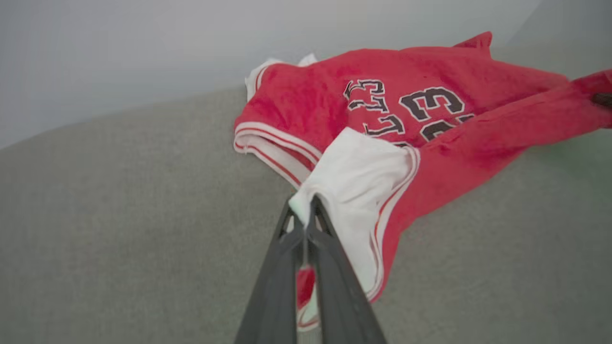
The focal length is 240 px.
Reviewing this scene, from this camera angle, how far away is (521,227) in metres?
0.219

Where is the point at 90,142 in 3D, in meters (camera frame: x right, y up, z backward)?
(-0.271, 0.026, -0.286)

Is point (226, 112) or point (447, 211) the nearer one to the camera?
point (447, 211)

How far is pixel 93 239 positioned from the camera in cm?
22.4

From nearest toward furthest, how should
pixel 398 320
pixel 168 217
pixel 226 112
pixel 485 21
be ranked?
pixel 398 320 < pixel 168 217 < pixel 226 112 < pixel 485 21

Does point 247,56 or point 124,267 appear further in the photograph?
point 247,56

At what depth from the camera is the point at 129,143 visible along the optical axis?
0.282 m

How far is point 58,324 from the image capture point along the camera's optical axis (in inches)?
7.31

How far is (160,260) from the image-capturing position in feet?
0.695

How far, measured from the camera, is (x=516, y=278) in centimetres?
19.8

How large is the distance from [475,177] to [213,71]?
37.3cm

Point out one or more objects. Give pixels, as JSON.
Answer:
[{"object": "white sleeve", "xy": [364, 176]}]

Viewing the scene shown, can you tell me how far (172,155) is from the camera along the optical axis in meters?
0.270

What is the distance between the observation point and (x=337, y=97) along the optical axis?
0.877 feet

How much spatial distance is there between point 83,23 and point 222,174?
24.7 centimetres

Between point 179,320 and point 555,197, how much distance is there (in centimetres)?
38.1

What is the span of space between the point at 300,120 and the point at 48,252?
0.950 ft

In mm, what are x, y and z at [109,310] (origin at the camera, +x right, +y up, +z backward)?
(-168, -127, -191)
